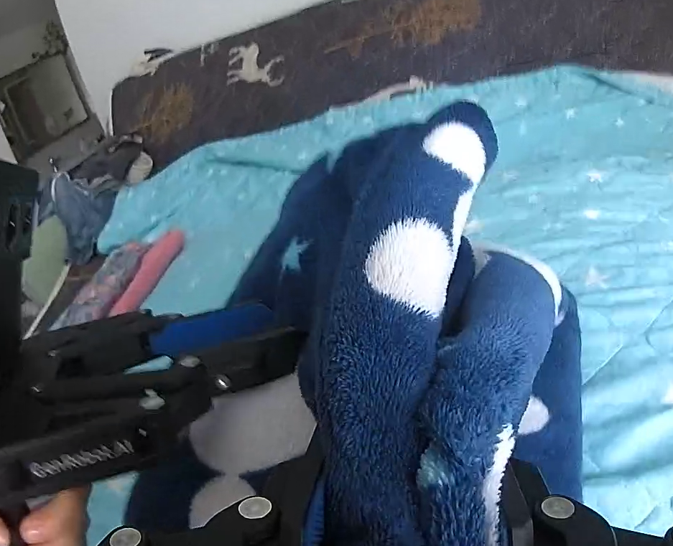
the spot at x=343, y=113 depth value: 972 millimeters
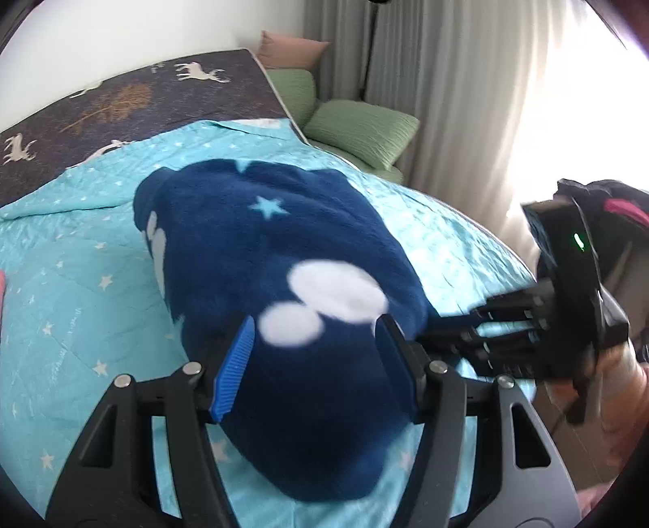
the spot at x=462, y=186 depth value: 1043 millimeters
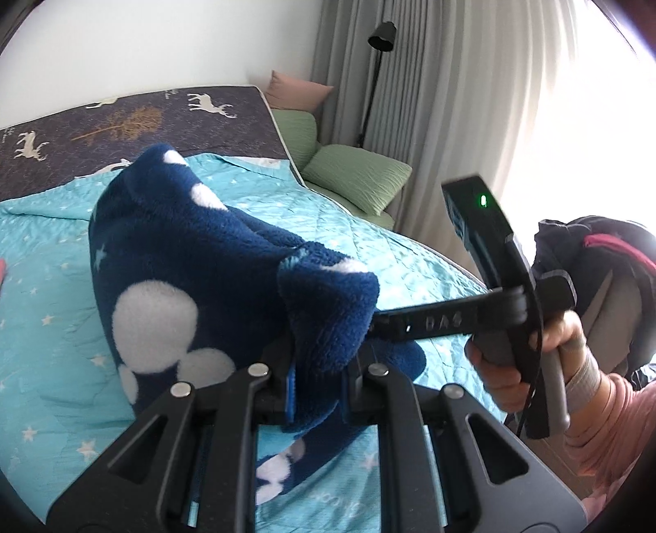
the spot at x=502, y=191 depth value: 898 millimeters
